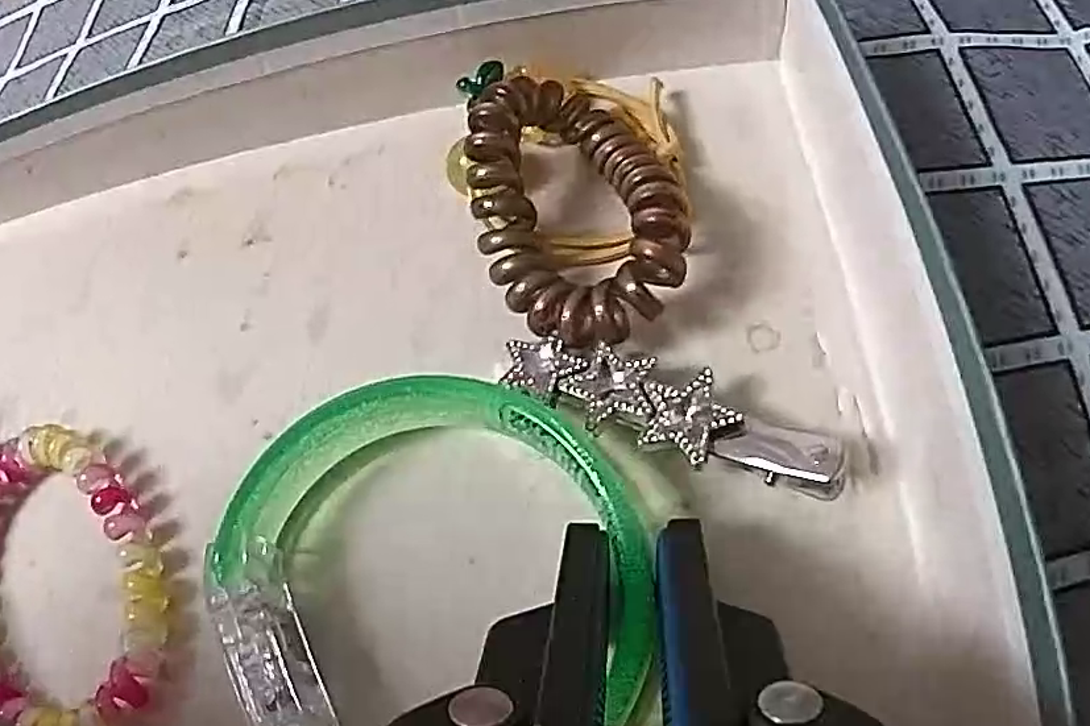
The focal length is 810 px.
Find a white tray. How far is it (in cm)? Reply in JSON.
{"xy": [166, 270], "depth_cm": 16.9}
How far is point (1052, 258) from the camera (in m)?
0.15
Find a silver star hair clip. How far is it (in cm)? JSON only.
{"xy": [613, 382], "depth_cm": 13.9}
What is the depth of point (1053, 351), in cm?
14.4
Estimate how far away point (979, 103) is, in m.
0.17
